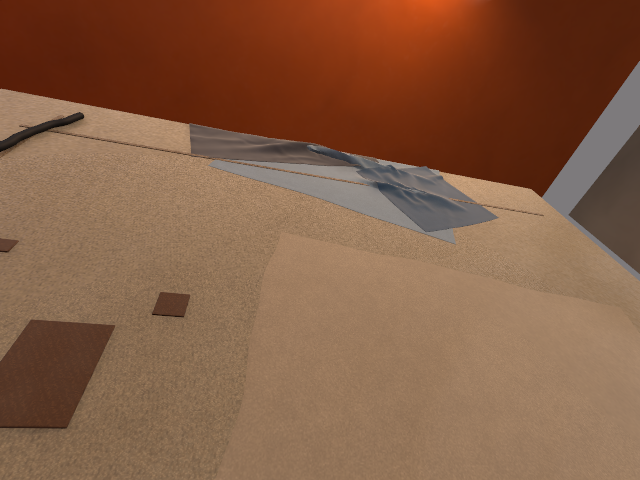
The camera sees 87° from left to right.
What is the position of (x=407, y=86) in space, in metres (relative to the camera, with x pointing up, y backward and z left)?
(0.905, -1.992, -0.516)

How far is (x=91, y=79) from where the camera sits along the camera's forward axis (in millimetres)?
1823

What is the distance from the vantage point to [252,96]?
1.949 m

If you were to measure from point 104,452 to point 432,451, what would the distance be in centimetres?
33.6

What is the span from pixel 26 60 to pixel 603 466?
2.586m

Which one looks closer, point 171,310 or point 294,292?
point 171,310

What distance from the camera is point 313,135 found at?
83.53 inches

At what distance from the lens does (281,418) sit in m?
0.371

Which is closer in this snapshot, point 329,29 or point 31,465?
point 31,465

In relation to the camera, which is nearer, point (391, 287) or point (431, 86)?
point (391, 287)

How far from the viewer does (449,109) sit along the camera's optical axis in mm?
2098

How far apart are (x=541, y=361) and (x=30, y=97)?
1.247 m

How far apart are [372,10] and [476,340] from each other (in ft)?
5.938

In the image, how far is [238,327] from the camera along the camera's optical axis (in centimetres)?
45.2

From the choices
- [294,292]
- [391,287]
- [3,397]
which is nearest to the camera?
[3,397]

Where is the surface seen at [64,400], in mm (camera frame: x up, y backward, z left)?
(-159, -335, 253)

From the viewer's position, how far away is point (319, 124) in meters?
2.083

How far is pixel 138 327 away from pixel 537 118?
8.422 ft

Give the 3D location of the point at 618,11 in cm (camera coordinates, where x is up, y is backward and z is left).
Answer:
(125.2, -185.0, -163.5)

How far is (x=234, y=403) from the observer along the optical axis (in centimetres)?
37.3

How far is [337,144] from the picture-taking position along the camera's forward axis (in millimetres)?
2172

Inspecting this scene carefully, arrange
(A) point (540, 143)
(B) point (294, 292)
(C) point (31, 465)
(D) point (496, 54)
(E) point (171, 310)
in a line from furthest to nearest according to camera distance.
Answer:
(A) point (540, 143) → (D) point (496, 54) → (B) point (294, 292) → (E) point (171, 310) → (C) point (31, 465)

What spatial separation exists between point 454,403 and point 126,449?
1.230 feet
